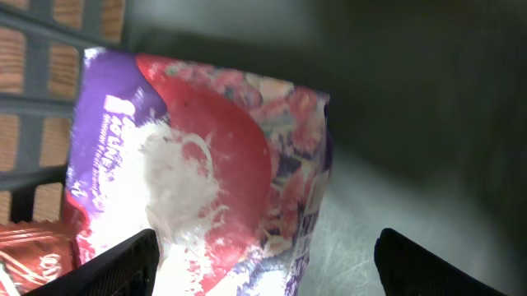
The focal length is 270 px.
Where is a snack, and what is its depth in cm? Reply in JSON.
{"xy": [200, 161], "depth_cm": 10.5}
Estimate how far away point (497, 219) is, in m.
0.13
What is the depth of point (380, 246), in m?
0.09
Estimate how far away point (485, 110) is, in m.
0.13
